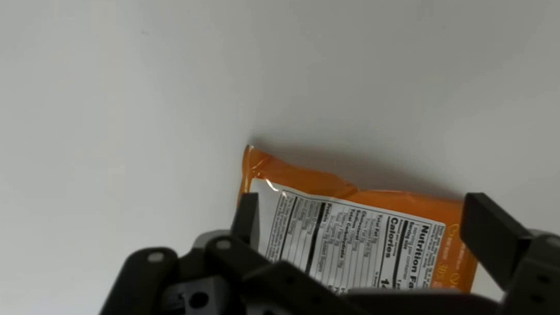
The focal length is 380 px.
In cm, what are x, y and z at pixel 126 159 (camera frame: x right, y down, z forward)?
(-9.8, 0.1, 24.7)

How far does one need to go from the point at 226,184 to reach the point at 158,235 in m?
0.06

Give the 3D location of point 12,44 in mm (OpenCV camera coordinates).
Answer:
(-171, -73, 250)

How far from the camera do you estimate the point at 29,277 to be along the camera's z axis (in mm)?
259

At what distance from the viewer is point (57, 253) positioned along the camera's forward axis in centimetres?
25.5

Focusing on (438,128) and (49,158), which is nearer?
(438,128)

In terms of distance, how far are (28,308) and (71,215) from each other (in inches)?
2.87

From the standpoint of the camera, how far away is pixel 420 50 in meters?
0.23

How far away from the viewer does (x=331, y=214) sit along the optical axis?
0.21 meters

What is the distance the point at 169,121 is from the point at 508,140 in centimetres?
20.8

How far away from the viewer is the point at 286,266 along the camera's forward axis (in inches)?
3.79

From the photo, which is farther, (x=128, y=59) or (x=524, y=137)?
(x=128, y=59)

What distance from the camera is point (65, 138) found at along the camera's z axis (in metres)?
0.25

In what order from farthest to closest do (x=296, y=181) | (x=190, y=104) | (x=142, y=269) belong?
(x=190, y=104), (x=296, y=181), (x=142, y=269)

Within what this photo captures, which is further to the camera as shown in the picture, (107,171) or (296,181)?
(107,171)

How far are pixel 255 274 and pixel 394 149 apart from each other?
0.16m

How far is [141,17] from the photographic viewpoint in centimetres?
24.1

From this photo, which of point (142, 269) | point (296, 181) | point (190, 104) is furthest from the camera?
point (190, 104)

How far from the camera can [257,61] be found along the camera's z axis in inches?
9.26

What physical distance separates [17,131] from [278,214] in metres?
0.18

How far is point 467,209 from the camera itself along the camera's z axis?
15.3 centimetres

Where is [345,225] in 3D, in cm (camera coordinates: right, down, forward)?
(3.7, 3.8, 21.2)

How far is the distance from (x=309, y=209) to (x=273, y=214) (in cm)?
2.1
